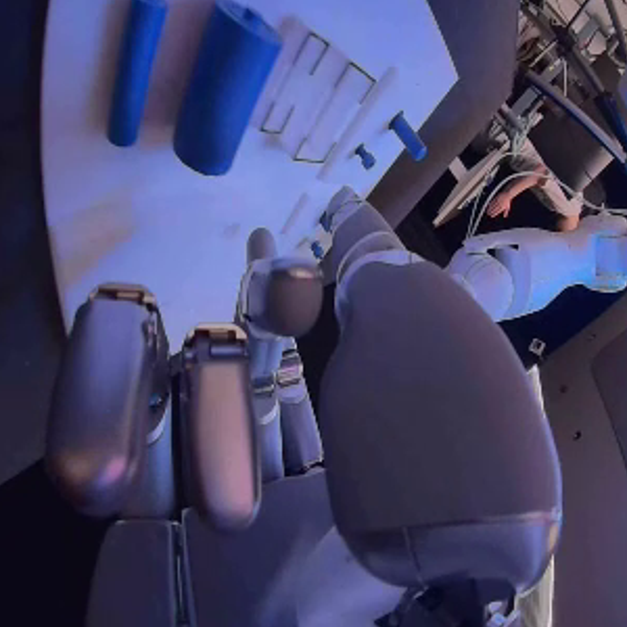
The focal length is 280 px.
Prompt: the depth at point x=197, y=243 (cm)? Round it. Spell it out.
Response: Twenty centimetres.

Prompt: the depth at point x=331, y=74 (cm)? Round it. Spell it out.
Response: Fourteen centimetres.

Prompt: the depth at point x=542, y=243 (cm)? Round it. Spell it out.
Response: Thirty-four centimetres.

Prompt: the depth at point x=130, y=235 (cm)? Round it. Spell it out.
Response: Fifteen centimetres.

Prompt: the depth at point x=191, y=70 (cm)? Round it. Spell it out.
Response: Ten centimetres.

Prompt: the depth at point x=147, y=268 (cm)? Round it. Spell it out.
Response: Eighteen centimetres.

